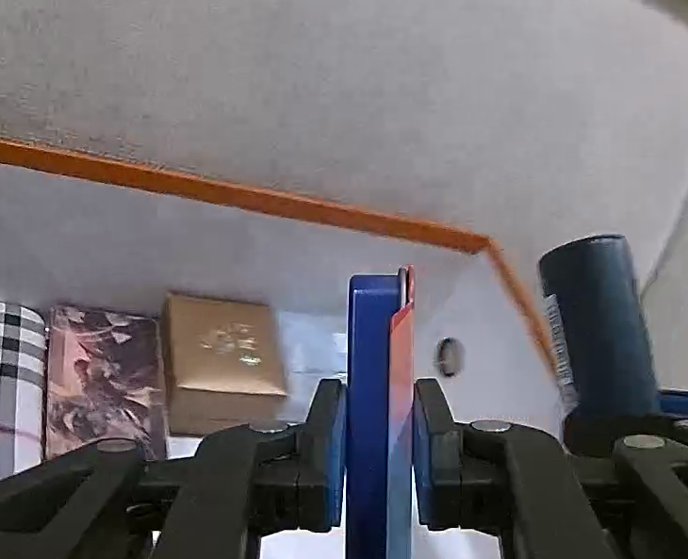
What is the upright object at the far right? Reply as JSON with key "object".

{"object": "dark cylinder"}

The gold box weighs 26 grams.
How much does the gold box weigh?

26 grams

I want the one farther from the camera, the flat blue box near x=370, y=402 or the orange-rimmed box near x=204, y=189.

The orange-rimmed box.

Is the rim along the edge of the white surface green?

No, the rim is orange, not green.

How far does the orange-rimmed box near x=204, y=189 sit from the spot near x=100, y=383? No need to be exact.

Approx. 11 centimetres.

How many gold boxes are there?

There is one gold box.

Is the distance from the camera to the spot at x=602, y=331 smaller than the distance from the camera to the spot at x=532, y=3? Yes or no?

Yes.

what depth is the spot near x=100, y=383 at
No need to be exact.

Approx. 32 centimetres.

